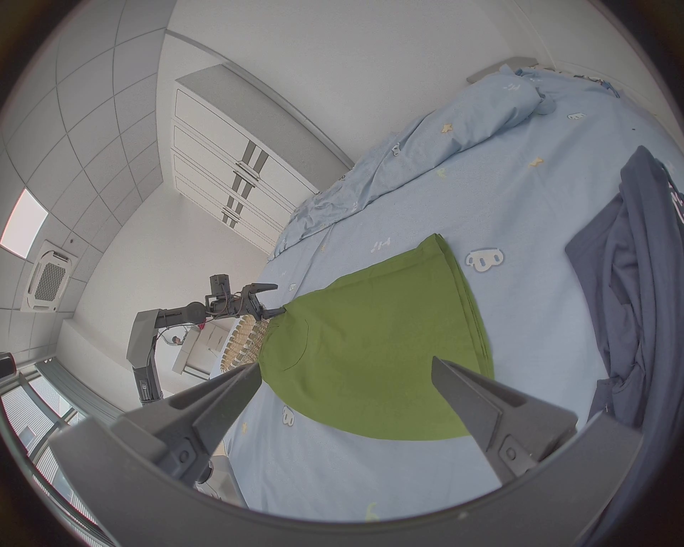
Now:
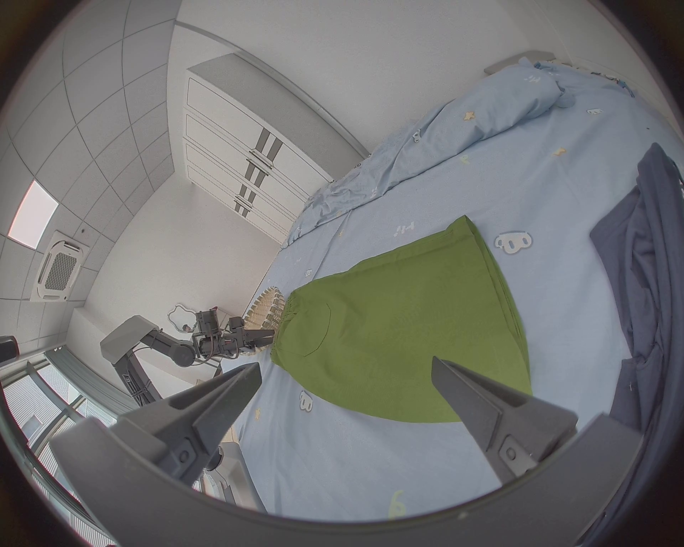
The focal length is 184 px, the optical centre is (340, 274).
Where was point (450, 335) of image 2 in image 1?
[418, 355]
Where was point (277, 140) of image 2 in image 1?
[263, 152]
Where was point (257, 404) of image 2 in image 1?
[244, 418]
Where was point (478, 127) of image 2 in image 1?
[456, 139]
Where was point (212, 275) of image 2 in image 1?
[201, 287]
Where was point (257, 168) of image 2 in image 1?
[243, 180]
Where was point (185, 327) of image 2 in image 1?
[175, 339]
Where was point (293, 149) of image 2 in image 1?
[279, 162]
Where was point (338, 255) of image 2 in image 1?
[320, 270]
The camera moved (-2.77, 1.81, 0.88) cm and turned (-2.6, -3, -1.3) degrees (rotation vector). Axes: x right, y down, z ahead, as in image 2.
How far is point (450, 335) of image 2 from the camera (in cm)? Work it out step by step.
Same point in image 1: (418, 355)
Lens distortion: too large to triangulate
Depth ≈ 19.2 cm
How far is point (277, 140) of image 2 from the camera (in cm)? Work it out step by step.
Same point in image 1: (263, 152)
Lens distortion: too large to triangulate
Depth ≈ 111.2 cm
